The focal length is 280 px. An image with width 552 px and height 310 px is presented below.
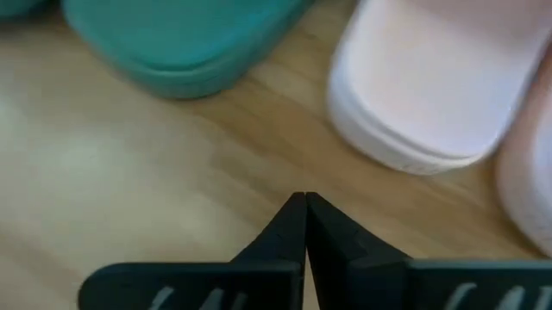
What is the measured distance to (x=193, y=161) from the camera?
130 millimetres

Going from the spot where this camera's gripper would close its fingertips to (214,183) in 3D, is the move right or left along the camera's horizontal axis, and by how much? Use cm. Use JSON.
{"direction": "left", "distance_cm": 4.1}

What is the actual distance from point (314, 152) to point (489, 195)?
0.298ft

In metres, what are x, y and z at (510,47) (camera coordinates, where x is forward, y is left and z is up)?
(0.127, -0.106, 0.050)

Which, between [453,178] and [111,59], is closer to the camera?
[111,59]

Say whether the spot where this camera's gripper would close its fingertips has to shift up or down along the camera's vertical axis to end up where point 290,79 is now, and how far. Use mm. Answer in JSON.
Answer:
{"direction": "up", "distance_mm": 59}

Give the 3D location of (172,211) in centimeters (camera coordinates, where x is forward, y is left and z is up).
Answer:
(12.4, 4.8, -2.5)

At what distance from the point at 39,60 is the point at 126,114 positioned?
5.3 centimetres

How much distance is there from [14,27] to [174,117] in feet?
0.31

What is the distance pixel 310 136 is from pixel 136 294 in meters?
0.11

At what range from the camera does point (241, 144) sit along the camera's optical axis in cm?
13.4

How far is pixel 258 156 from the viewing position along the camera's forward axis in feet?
0.44

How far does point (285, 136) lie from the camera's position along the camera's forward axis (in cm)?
13.7

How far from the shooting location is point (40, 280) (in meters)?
0.11

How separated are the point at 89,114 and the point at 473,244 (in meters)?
0.19

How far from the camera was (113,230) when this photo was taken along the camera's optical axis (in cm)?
11.9

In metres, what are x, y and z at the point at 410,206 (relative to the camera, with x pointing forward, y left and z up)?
(0.134, -0.063, -0.024)

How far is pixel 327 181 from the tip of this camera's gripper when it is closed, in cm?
2.8

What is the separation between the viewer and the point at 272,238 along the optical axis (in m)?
0.07

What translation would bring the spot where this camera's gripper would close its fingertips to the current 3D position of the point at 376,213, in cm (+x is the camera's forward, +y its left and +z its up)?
(2.2, -3.5, -0.8)

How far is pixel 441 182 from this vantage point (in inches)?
5.43

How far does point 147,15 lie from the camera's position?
0.12m

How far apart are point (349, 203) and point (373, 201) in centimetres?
1.2
